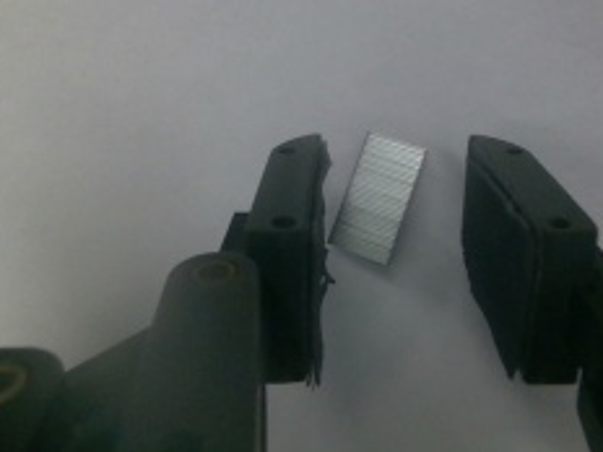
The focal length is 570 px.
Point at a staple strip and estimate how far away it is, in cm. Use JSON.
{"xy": [380, 196], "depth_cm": 11.1}
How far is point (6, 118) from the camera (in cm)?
13.3
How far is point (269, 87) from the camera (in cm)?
12.8
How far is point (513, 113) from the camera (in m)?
0.12
